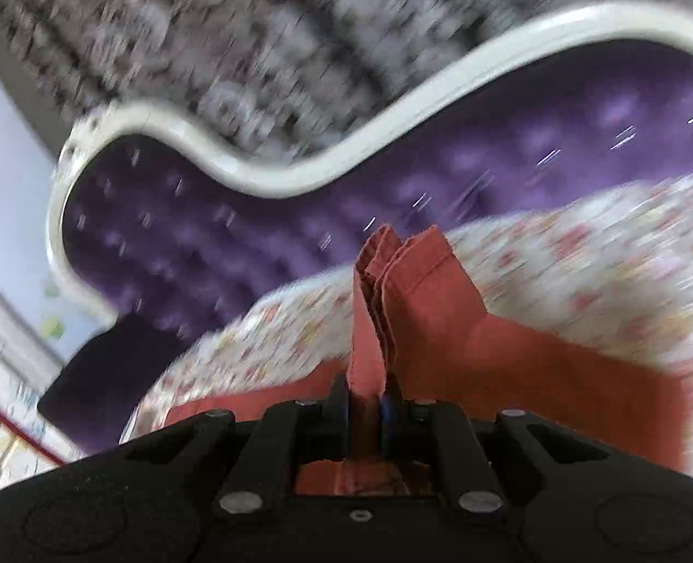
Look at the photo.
**Question:** Looking from the camera, how much further away is the spot at pixel x=58, y=42 than the spot at pixel x=679, y=76 (meters)?
**Answer:** approx. 0.385m

**Question:** Looking from the camera, how much further away is the spot at pixel x=461, y=188 than the spot at pixel x=509, y=257 (meters)?
**Answer:** approx. 0.084m

**Question:** Looking from the camera, how much further away is the spot at pixel x=173, y=158 than the spot at pixel x=433, y=4 (meters)?
**Answer:** approx. 0.322m

**Question:** Looking at this photo, what's the depth of the spot at pixel x=528, y=185 (meters)?
**Answer:** approx. 0.456m

**Question:** how far is the spot at pixel x=58, y=42 from the spot at pixel x=679, y=76 in real life
[meters]
**Answer:** approx. 1.199m

**Question:** Estimate the real-world distance between the spot at pixel x=461, y=188 and the spot at pixel x=509, y=257. [meters]
**Answer:** approx. 0.131m

**Question:** I'm wondering how far the spot at pixel x=173, y=158 is from the spot at pixel x=528, y=185. [meters]
**Answer:** approx. 0.641m

